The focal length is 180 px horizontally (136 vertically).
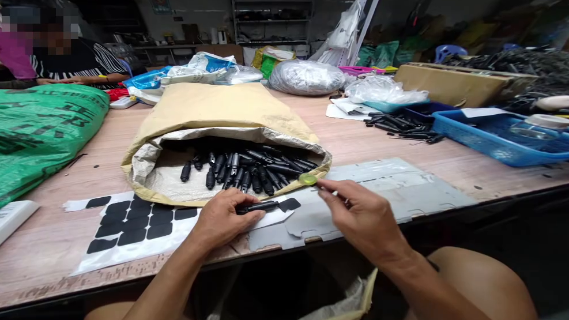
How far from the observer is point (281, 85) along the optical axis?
89.2cm

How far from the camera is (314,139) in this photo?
1.677 feet

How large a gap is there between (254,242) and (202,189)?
164 mm

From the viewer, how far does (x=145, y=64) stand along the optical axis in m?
2.641

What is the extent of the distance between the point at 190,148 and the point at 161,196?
0.210m

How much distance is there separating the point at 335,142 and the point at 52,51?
1.543 m

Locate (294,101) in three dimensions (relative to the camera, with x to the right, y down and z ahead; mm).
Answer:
(42, -379, 854)

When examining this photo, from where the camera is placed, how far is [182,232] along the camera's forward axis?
0.295 metres

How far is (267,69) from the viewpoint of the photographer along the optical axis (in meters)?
1.134

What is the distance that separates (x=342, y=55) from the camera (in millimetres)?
1233

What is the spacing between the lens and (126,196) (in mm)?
334

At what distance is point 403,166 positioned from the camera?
49.3 cm

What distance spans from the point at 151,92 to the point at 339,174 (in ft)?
2.768

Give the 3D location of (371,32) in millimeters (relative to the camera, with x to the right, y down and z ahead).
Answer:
(1718, -3392, 3571)

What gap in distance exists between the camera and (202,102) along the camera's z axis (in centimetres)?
50.3

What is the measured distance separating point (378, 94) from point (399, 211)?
588 millimetres

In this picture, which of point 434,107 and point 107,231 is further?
point 434,107

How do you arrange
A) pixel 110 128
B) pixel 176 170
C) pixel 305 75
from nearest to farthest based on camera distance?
1. pixel 176 170
2. pixel 110 128
3. pixel 305 75

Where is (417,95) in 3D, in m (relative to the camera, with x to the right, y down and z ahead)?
(0.465, -0.309, 0.698)

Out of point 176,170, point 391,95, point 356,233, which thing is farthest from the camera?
point 391,95

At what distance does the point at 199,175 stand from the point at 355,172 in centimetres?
36.4

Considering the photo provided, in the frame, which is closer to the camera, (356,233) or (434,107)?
(356,233)

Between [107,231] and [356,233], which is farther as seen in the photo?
[107,231]
